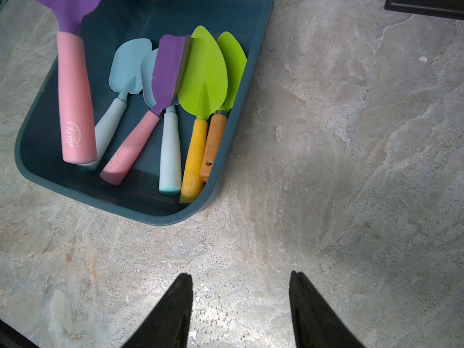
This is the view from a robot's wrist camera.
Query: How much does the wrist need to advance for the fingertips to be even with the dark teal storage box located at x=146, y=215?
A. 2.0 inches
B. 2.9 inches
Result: B
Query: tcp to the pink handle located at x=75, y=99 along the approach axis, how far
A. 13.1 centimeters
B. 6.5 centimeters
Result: A
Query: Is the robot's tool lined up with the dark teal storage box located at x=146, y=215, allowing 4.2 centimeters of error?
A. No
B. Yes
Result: A
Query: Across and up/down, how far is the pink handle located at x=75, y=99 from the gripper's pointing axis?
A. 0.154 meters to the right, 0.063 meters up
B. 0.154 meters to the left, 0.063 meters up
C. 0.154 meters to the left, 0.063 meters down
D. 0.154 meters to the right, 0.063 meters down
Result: B
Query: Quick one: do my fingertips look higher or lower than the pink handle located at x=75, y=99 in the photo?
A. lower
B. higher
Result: A
